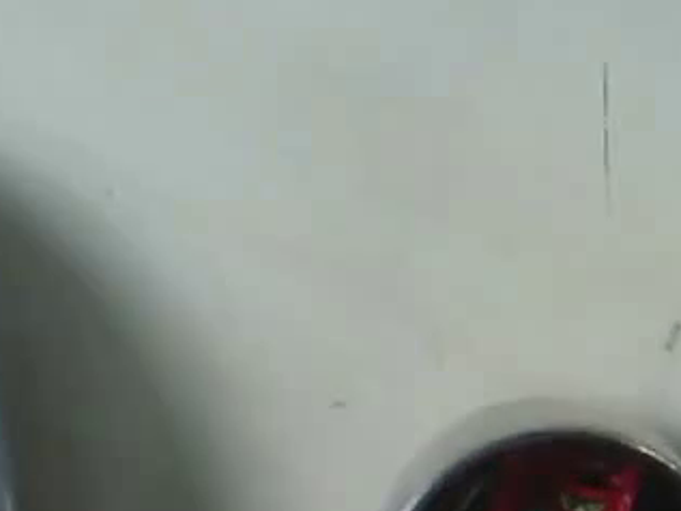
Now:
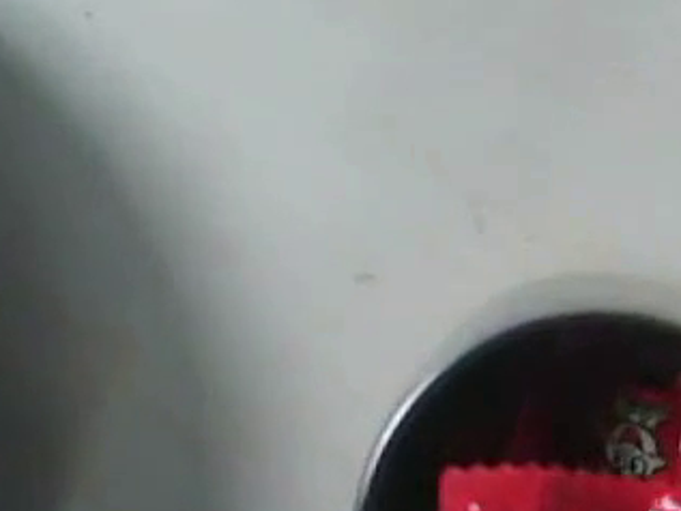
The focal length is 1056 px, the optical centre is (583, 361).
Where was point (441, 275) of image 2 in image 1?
[408, 401]
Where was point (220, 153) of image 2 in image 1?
[218, 304]
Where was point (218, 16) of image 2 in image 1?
[218, 192]
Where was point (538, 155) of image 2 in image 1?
[487, 301]
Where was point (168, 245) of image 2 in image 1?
[172, 382]
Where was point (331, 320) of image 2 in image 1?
[314, 441]
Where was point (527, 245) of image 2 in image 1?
[480, 374]
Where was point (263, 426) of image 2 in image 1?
out of view
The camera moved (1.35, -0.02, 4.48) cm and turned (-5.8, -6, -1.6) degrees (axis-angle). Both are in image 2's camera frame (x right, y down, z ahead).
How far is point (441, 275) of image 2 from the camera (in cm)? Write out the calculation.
In image 1: (408, 401)
Lens distortion: small
Corrected for the turn = (408, 401) rotated by (5.8, 6, 1.6) degrees = (520, 291)
Shift in x = 520 - 441 = 79 px
Pixels from centre = 520 - 583 = -63 px
Depth = (focal length * move right - pixels from centre * move ahead) / shift = (1056 * 1.35 - (-63) * 4.48) / 79 = (1425.6 - (-282.24)) / 79 = 1707.84 / 79 = 21.6 cm
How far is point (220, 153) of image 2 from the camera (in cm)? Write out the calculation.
In image 1: (218, 304)
Lens distortion: small
Corrected for the turn = (218, 304) rotated by (5.8, 6, 1.6) degrees = (338, 191)
Shift in x = 338 - 220 = 118 px
Pixels from centre = 338 - 583 = -245 px
Depth = (focal length * move right - pixels from centre * move ahead) / shift = (1056 * 1.35 - (-245) * 4.48) / 118 = (1425.6 - (-1097.6)) / 118 = 2523.2 / 118 = 21.4 cm
